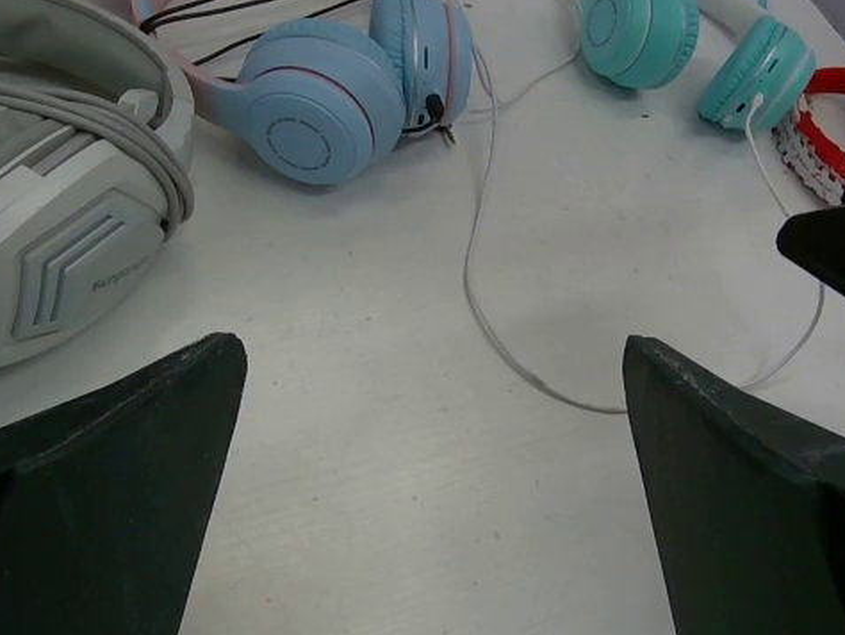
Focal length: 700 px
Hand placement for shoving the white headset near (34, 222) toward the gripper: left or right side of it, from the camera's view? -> left
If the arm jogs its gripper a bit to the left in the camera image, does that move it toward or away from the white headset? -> toward
